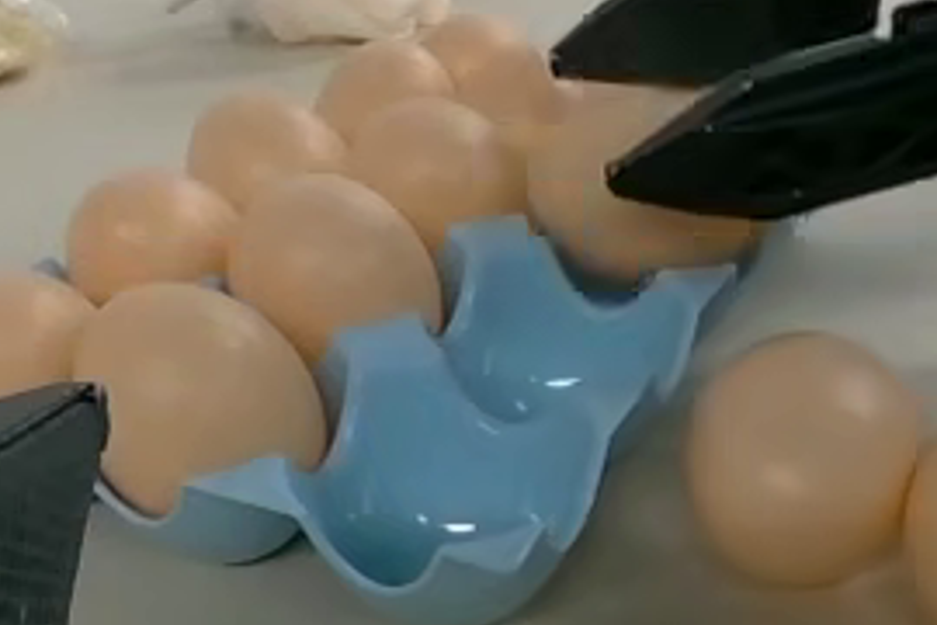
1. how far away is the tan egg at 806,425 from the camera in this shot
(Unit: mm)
218 millimeters
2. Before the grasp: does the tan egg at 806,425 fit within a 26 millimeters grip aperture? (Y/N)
N
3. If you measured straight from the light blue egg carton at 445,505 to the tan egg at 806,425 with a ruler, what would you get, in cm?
6.0 centimeters
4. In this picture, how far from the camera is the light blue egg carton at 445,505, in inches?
9.0 inches
